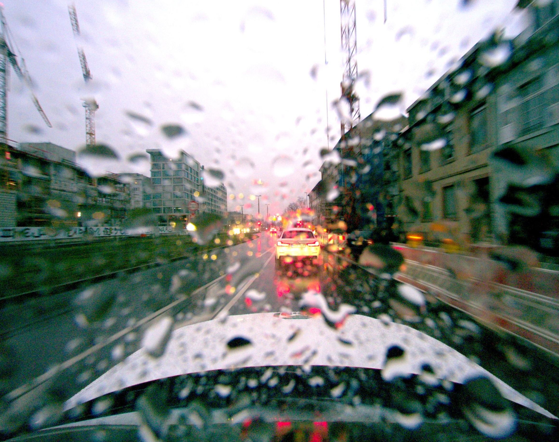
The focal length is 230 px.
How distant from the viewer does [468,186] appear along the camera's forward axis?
496 inches

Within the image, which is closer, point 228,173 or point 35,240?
point 228,173

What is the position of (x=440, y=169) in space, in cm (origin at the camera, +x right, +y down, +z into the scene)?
(1055, -328, 1475)

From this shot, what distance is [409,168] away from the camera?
62.7 ft

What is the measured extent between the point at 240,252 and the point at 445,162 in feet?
45.4

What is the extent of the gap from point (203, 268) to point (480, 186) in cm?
1590

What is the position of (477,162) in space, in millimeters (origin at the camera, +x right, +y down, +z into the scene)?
(10549, -3057, 11916)

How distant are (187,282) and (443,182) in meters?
16.7

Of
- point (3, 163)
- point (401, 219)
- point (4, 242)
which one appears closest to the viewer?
point (401, 219)

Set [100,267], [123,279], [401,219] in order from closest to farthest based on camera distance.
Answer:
[123,279]
[100,267]
[401,219]

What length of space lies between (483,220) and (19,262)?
26120 millimetres

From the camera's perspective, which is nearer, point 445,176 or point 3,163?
point 445,176

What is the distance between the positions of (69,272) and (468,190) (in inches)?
732

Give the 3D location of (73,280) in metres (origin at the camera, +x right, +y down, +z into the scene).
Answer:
(-5.61, 1.60, 6.57)

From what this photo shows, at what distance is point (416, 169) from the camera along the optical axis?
17383 millimetres

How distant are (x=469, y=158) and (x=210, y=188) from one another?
1454cm

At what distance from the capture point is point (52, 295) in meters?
5.77

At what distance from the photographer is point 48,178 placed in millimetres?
47470

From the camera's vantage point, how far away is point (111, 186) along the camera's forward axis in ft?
212

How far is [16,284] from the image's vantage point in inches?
264

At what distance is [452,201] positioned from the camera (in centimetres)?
1392

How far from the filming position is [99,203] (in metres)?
60.2

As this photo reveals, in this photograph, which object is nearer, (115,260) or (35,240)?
(115,260)
